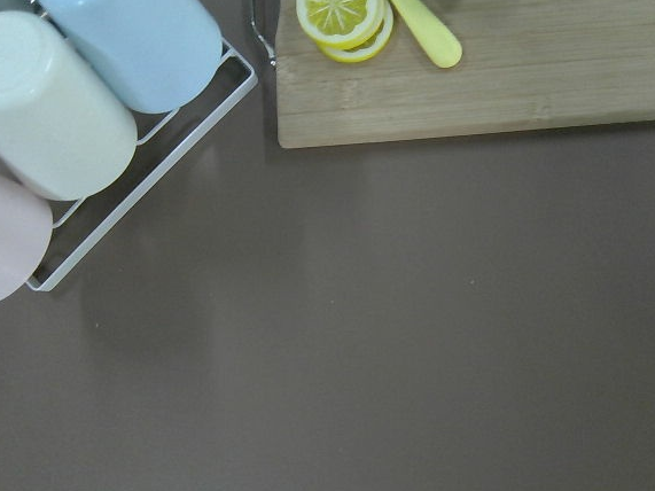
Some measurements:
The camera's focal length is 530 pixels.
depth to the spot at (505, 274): 14.8 inches
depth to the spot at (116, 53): 11.0 inches
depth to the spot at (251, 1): 16.2 inches
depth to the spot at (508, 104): 14.8 inches
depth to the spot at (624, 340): 14.3 inches
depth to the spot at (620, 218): 14.7 inches
